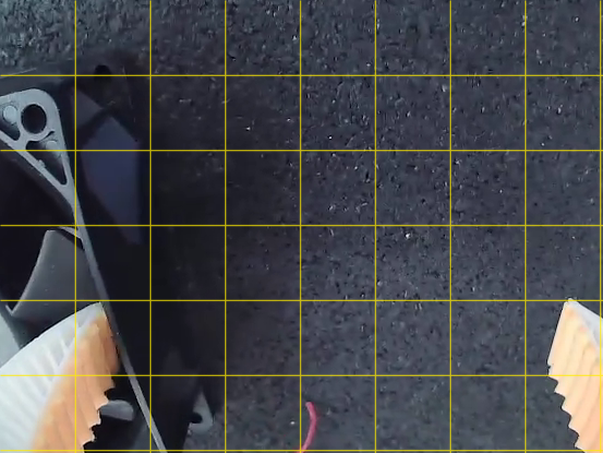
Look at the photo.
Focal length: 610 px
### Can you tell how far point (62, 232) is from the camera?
approximately 9.6 centimeters

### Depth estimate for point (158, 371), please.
approximately 10.7 centimeters

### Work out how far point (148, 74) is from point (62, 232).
approximately 3.5 centimeters

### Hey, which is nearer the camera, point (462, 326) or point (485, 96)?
point (485, 96)

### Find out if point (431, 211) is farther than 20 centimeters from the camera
no

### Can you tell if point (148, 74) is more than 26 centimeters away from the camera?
no

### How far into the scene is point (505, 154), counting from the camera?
approximately 11.1 centimeters

